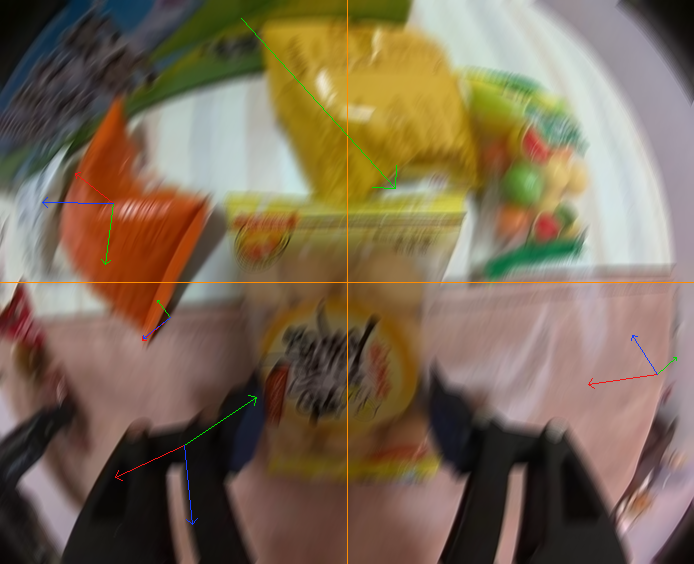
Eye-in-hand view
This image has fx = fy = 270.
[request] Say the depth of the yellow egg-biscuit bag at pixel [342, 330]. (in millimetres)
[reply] about 84 mm
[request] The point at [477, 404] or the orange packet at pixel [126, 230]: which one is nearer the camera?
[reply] the orange packet at pixel [126, 230]
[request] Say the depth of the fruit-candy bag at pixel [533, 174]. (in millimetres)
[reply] about 74 mm
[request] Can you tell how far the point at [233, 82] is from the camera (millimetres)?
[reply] about 84 mm
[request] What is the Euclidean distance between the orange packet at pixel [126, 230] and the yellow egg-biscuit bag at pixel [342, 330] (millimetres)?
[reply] about 95 mm
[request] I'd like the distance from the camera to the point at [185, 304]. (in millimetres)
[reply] about 98 mm
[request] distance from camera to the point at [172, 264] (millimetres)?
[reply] about 90 mm
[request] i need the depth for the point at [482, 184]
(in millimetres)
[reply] about 91 mm
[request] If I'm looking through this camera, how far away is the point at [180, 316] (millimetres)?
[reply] about 98 mm
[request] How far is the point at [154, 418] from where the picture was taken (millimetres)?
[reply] about 106 mm
